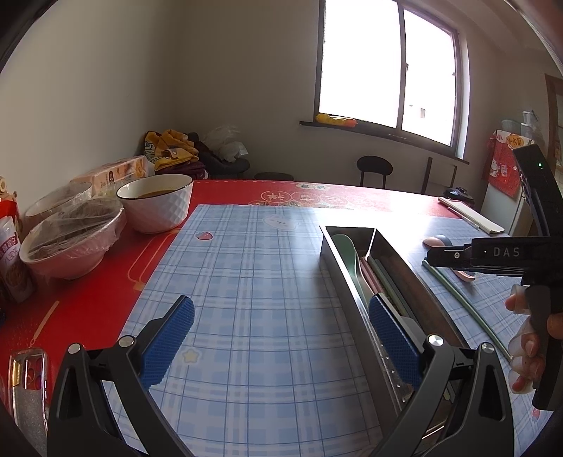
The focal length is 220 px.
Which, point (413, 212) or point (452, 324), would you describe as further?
point (413, 212)

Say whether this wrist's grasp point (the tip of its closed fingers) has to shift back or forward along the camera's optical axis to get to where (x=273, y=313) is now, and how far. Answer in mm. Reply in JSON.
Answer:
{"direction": "forward", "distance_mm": 76}

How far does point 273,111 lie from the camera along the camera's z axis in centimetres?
114.0

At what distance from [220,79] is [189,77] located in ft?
0.673

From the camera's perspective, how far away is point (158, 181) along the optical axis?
1.267 feet

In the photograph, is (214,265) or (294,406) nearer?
(294,406)

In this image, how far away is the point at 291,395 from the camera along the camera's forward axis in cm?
13.1

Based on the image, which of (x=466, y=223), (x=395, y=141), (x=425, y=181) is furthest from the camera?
(x=425, y=181)

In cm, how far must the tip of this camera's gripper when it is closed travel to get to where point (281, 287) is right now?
11.4

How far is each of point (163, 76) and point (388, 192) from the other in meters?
1.208

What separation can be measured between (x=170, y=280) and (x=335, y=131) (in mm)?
1290

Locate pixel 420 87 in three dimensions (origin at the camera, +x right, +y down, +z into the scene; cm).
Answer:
(112.5, -117.7, 115.7)

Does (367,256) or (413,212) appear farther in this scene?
(413,212)

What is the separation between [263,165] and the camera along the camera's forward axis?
1.275 m

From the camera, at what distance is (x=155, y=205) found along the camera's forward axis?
28.8 centimetres

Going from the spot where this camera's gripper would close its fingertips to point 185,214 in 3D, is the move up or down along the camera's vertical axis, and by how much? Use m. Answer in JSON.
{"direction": "up", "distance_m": 0.069}

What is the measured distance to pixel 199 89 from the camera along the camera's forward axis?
1029mm

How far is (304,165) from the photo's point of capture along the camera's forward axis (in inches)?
50.96

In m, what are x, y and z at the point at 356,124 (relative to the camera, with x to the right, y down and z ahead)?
(0.484, -0.693, 1.189)

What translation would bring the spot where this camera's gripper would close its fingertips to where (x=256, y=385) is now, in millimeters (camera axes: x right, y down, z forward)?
(-18, 82, 7)

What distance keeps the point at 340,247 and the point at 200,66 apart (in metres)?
1.356

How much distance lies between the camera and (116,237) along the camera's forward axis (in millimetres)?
250

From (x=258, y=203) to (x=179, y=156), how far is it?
0.511 metres

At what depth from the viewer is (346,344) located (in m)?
0.174

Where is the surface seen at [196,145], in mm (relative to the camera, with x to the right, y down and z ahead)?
(-403, -431, 938)

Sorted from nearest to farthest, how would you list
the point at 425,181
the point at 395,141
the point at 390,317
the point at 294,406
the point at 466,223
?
the point at 390,317 → the point at 294,406 → the point at 466,223 → the point at 395,141 → the point at 425,181

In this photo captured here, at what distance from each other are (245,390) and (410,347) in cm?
12.8
